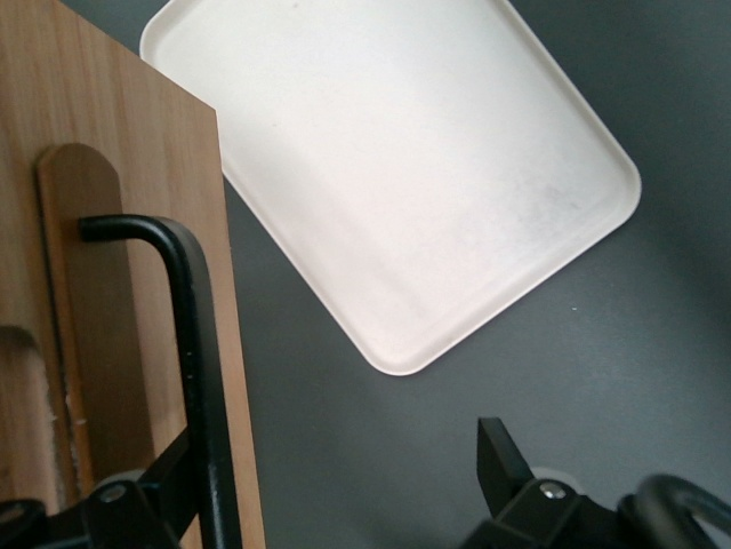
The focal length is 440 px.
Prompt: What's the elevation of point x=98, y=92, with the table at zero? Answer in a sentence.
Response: It's 24 cm up.

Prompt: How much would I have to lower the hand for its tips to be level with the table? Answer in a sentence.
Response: I'd estimate 24 cm.

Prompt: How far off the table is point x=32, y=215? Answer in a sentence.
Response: It's 27 cm up.

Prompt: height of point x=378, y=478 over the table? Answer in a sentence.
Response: It's 0 cm up.

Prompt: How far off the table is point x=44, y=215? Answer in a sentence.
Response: It's 27 cm up.

